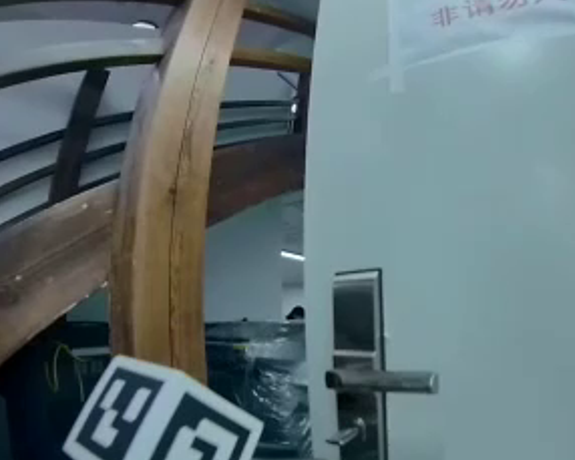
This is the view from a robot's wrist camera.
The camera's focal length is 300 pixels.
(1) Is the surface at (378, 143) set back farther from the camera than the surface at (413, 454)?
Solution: Yes.
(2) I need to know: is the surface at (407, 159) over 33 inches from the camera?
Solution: No.
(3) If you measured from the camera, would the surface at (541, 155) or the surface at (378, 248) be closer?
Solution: The surface at (541, 155).
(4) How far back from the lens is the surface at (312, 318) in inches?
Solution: 15.3 inches.
